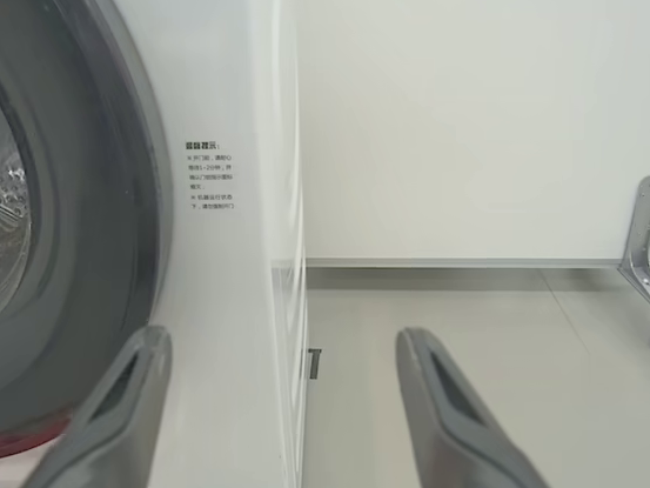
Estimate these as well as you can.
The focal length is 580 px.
Is pixel (261, 442) farther from the camera than pixel (477, 348)?
no
I'm trying to tell which is farther from the camera, pixel (143, 21) or pixel (433, 192).
pixel (433, 192)
I'd like the distance from the camera to pixel (636, 221). Give it in centimetres. Just the number.
96.8
Along the camera's viewing axis, how much farther is pixel (634, 268) than pixel (239, 469), in centimetres? Just the number.
54.5
Give an estimate of the distance between pixel (433, 192) and pixel (261, 442). Give it in centimetres. Just the number.
61.3
How long would a straight line from pixel (239, 469) to pixel (477, 348) be, in centimetres? Just the number.
53.0
